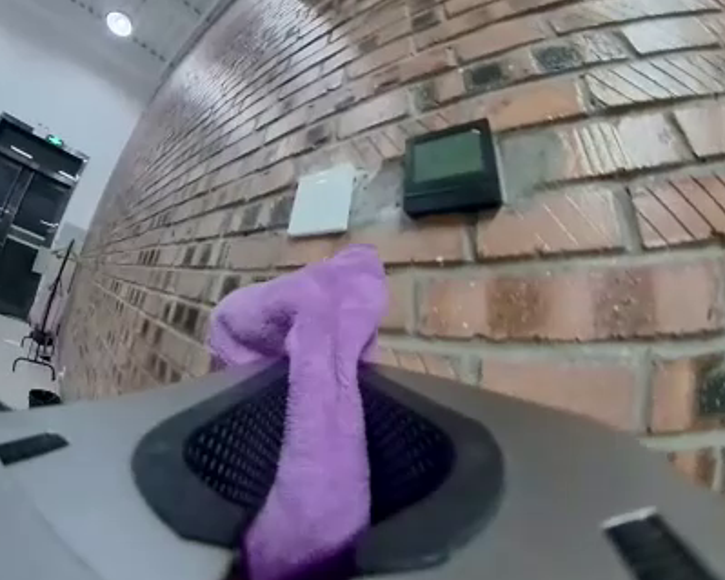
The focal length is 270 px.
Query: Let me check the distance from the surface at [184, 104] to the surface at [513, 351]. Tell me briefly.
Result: The straight-line distance between the surface at [184, 104] and the surface at [513, 351] is 1.728m.
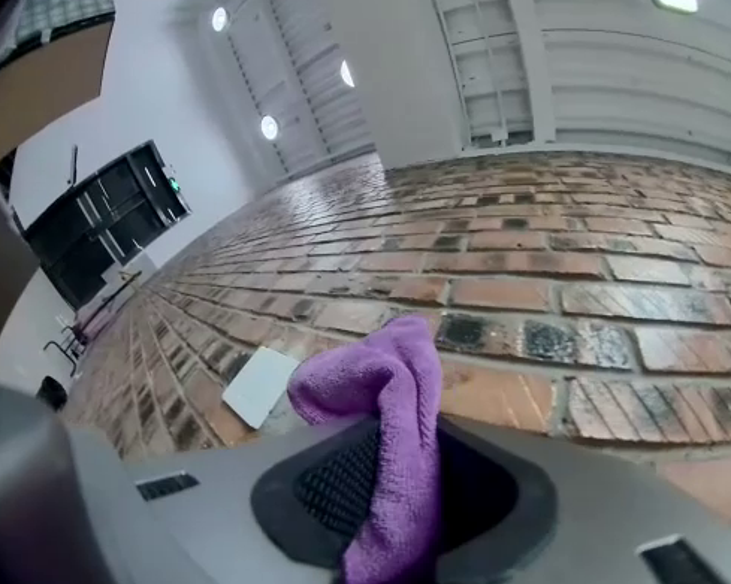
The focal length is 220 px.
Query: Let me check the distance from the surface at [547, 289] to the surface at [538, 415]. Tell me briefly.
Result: The straight-line distance between the surface at [547, 289] and the surface at [538, 415] is 0.142m.
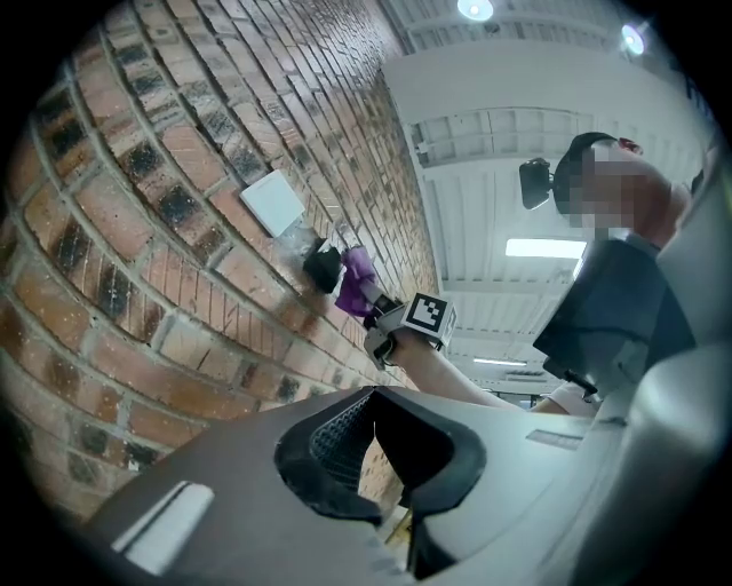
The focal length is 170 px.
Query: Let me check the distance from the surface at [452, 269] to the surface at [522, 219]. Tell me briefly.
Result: The straight-line distance between the surface at [452, 269] and the surface at [522, 219] is 0.975m.
